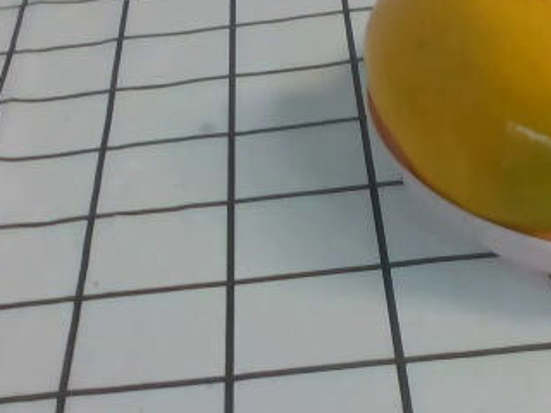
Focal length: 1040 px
Tell me how far into the scene the surface at x=131, y=93 sits, measured from the camera. Answer in cm. Round it. Format: JSON Answer: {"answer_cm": 41}
Work out how far the surface at x=538, y=35 is from the camera's viewpoint. Answer in cm. Round it. Format: JSON Answer: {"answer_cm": 29}
Check if the surface at x=23, y=143 is closer to camera than the surface at x=133, y=365. Format: JSON Answer: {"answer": false}
Find which of the surface at x=512, y=398 and the surface at x=286, y=181 lies farther from the camera. Format: JSON Answer: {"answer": "surface at x=286, y=181"}
Where along the depth axis is the surface at x=438, y=336, counting from the camera, in cm? Round it. Format: JSON Answer: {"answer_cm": 29}
